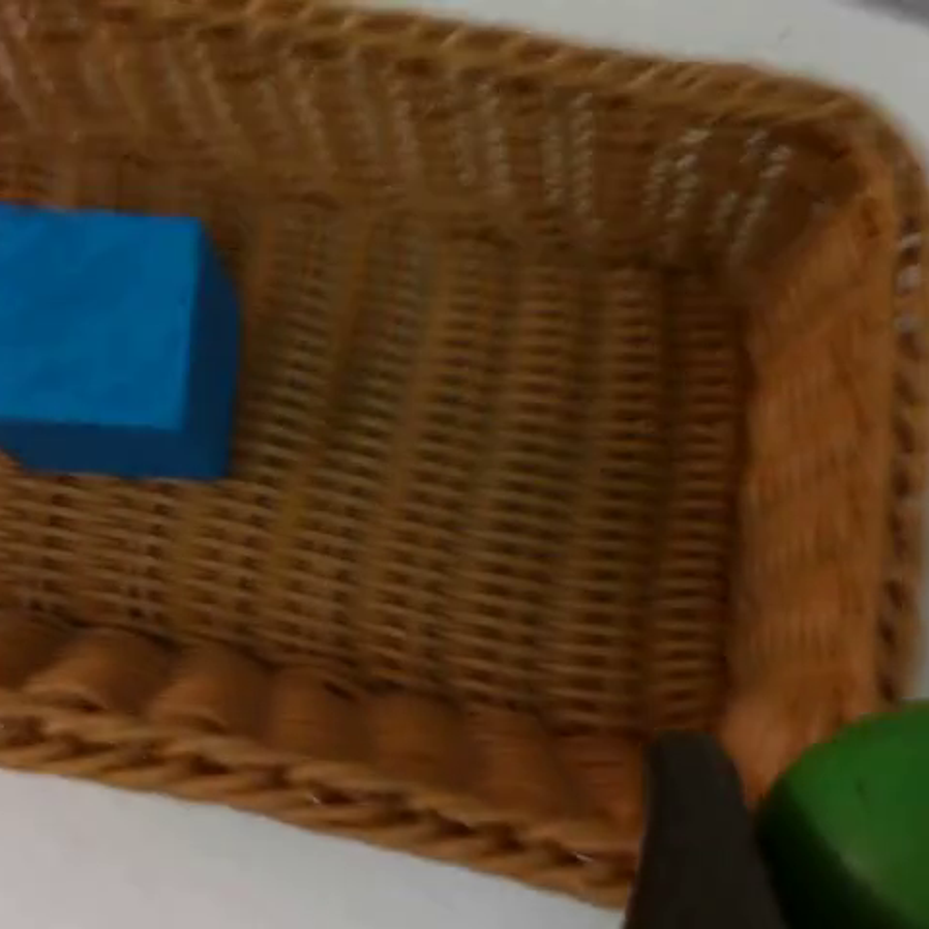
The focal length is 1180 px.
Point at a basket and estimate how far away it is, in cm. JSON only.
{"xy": [573, 492], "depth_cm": 30.0}
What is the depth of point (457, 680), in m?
0.291
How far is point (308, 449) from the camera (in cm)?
30.0
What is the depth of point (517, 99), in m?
0.281
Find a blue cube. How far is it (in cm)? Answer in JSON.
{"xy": [101, 318], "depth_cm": 25.1}
